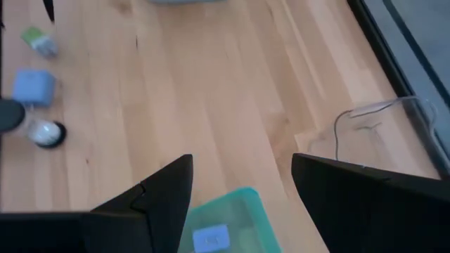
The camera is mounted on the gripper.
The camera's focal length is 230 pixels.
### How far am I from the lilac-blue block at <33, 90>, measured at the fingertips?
413 mm

